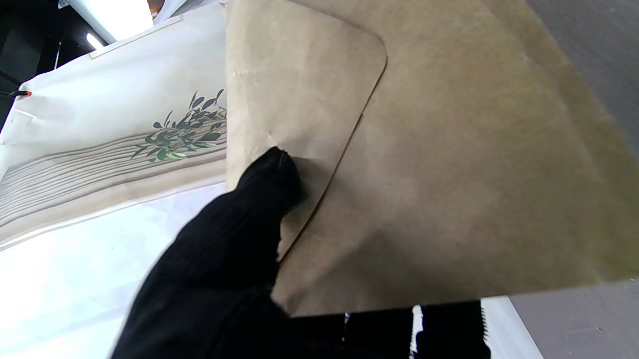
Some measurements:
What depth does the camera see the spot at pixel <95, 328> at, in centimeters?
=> 47.4 cm.
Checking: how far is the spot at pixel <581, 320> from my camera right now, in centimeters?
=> 27.7 cm.
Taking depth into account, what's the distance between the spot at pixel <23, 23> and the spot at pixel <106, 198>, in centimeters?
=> 350.2 cm.
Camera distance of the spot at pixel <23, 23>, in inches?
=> 104.0 in.
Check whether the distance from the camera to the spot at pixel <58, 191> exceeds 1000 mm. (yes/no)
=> No.
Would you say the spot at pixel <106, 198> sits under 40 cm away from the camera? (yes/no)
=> No.
